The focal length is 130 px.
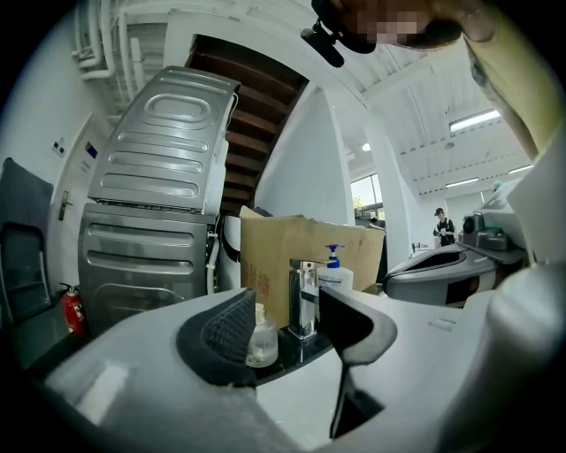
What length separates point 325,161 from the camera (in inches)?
39.54

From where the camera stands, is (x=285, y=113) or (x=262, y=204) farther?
(x=262, y=204)

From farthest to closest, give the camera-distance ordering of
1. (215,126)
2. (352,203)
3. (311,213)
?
(311,213)
(352,203)
(215,126)

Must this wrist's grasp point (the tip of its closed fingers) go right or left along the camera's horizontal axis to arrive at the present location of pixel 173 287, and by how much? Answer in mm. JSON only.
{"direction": "left", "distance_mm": 375}

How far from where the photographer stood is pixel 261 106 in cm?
118.2

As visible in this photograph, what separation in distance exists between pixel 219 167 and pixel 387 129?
2681 millimetres

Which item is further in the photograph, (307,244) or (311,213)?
(311,213)

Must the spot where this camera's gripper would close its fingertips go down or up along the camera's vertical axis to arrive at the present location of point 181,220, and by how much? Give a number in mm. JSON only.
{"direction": "up", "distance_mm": 67}

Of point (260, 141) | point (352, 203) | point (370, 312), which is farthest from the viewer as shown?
point (260, 141)

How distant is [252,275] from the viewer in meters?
0.515

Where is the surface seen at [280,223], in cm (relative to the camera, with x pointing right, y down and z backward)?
(-1.5, -0.4, -39.0)

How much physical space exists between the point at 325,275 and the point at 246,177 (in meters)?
1.881

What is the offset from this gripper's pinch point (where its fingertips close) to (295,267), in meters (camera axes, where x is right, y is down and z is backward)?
(0.012, 0.035, -0.159)

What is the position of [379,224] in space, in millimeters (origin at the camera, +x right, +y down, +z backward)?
(1117, -7, -1403)

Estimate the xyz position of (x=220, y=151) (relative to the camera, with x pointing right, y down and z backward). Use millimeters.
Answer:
(-334, -375, -595)

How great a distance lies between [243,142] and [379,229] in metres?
1.643

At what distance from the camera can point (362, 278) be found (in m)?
0.463

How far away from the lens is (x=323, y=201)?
100.8 centimetres

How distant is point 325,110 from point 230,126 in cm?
105.1

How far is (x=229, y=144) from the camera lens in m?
1.400

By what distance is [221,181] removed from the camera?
1.713 ft

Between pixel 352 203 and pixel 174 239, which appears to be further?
pixel 352 203

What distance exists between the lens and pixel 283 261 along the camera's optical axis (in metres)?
0.368

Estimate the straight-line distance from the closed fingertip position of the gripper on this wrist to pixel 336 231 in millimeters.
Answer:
294

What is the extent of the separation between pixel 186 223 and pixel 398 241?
1712 mm

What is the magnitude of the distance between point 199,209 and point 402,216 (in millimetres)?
1682

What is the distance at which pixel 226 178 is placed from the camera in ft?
5.576
